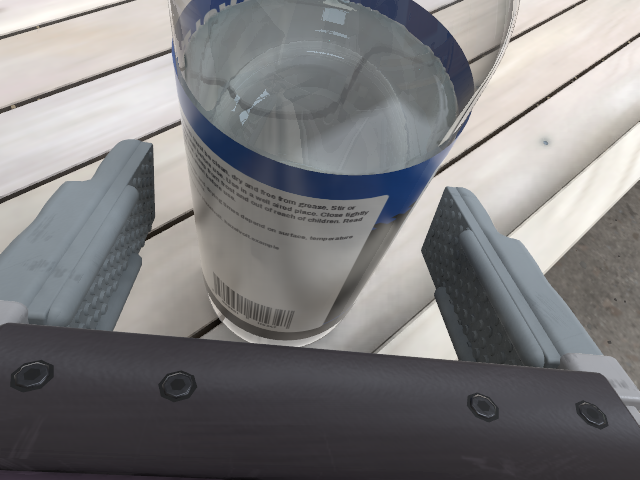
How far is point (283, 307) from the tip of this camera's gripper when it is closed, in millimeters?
39

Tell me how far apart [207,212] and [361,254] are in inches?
1.87

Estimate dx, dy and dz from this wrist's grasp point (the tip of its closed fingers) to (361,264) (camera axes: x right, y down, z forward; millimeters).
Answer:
(20, 21, -10)

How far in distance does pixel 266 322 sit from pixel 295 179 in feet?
0.307

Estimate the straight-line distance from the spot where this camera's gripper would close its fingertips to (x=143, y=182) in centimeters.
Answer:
5.0

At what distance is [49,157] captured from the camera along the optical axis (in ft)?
0.812

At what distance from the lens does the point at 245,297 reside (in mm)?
163

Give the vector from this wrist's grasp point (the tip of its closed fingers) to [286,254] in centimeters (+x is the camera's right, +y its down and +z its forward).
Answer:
(-0.3, 1.7, -2.6)

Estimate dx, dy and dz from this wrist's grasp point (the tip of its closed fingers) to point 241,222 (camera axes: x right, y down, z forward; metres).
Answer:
(-0.014, 0.008, -0.032)

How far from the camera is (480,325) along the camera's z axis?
117mm

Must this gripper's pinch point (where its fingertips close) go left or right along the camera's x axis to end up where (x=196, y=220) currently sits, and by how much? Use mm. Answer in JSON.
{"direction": "left", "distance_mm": 36}

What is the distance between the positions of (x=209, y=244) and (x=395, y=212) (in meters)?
0.066

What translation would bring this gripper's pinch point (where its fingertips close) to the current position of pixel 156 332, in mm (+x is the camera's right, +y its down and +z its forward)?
(-70, 57, 58)

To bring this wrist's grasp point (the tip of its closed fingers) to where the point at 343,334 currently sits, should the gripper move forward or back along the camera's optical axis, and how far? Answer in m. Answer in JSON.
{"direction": "forward", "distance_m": 0.072}

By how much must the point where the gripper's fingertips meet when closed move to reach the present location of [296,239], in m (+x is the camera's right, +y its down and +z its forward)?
(0.001, 0.013, -0.033)

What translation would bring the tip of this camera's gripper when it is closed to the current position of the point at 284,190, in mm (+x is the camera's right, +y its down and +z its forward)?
(-1, 2, -51)

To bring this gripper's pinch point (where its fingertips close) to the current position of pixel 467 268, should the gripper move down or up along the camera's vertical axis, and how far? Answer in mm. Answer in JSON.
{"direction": "down", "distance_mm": 21}

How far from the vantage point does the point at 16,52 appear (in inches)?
11.06

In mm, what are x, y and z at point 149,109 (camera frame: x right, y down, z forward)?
(-105, -80, 276)

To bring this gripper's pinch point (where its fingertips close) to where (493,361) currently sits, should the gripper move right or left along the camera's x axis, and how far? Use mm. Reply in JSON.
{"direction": "right", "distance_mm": 50}
